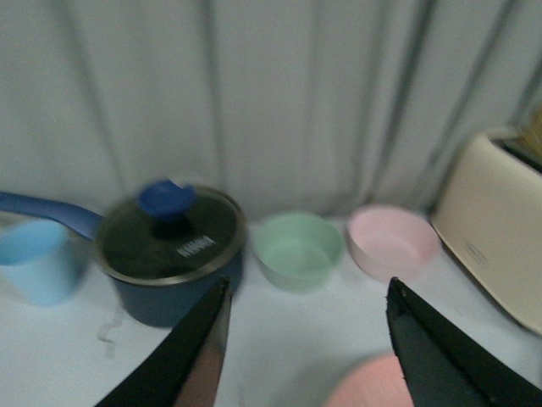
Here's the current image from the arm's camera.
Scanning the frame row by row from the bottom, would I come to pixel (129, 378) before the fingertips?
Yes.
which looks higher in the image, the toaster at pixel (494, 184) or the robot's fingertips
In the image, the toaster at pixel (494, 184) appears higher than the robot's fingertips.
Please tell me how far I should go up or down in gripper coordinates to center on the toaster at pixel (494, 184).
Move the gripper 4.2in down.
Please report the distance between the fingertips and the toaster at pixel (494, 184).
Around 15.9in, I'd say.
